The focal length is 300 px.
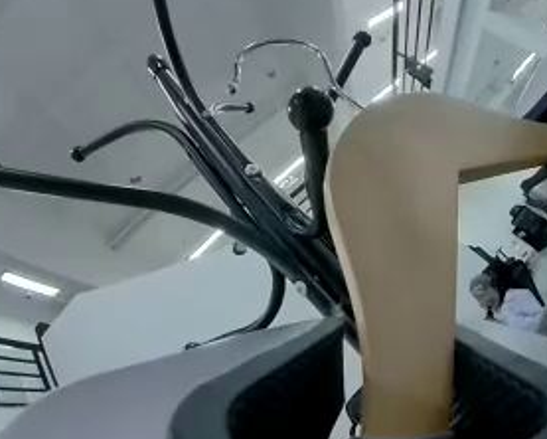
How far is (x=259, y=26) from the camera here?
4.629 m

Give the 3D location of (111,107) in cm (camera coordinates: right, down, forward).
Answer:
(-249.1, -154.4, 435.5)

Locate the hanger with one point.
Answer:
(393, 246)

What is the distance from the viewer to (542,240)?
393.0cm

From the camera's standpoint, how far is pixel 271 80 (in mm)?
5591

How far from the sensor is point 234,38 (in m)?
4.584

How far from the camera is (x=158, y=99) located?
4717mm

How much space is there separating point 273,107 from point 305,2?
7.208 feet

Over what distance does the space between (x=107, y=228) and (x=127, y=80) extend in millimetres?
2712

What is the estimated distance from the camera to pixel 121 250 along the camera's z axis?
20.149ft

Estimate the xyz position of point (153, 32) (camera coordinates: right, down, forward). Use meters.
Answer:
(-1.880, -2.526, 3.920)

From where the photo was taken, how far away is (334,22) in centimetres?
513.4

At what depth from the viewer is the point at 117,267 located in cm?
634.2
